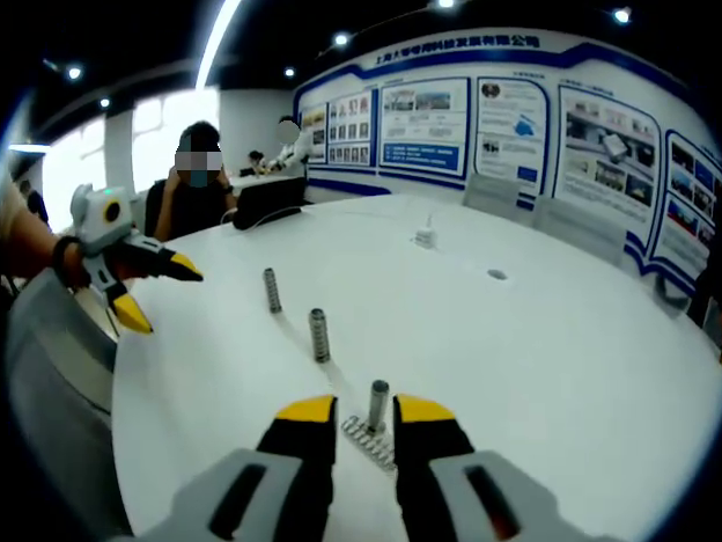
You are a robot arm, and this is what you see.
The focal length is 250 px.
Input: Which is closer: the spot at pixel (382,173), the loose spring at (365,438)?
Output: the loose spring at (365,438)
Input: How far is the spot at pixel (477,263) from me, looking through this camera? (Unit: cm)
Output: approx. 44.1cm
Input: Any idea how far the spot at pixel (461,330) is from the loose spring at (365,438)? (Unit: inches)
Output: approx. 6.8in
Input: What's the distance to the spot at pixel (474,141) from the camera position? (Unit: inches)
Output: approx. 70.6in
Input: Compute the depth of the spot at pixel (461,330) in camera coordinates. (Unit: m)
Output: approx. 0.264m
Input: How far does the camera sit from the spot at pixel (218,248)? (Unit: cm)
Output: approx. 49.6cm
